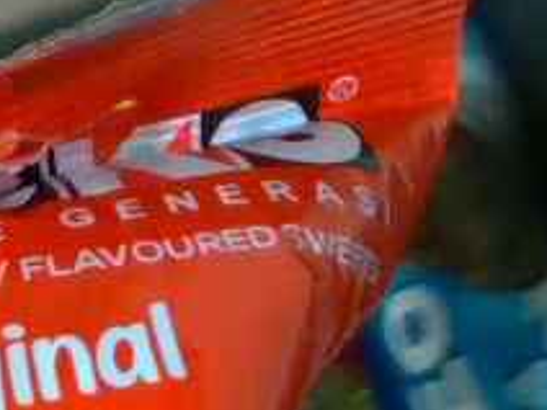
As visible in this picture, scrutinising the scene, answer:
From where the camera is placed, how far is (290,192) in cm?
9.0

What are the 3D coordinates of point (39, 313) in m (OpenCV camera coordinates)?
(-0.021, 0.010, 0.074)

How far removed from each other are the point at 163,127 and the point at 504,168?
0.099 m

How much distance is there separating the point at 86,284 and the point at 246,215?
0.060 ft

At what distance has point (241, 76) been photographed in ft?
0.334

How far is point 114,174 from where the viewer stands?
9.3 cm

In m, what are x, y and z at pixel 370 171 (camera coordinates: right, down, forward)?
(0.010, -0.004, 0.098)

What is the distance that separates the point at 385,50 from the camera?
0.344 ft

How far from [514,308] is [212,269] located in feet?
0.371

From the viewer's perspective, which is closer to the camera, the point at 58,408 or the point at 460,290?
the point at 58,408

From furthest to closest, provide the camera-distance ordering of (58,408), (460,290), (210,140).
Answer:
(460,290)
(210,140)
(58,408)

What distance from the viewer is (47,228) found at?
83 millimetres

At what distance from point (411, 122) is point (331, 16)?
0.053 feet

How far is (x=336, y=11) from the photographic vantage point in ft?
0.330

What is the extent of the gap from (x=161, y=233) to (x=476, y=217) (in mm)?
110

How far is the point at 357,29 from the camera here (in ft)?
0.336

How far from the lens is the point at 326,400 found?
0.670ft

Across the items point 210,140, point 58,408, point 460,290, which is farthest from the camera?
point 460,290

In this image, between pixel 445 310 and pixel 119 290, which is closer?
pixel 119 290

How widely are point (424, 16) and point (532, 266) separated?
9.0 cm

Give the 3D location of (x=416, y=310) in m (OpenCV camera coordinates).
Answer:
(0.028, 0.021, 0.182)

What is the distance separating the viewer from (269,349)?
7.7 centimetres

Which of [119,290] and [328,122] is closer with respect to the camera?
[119,290]
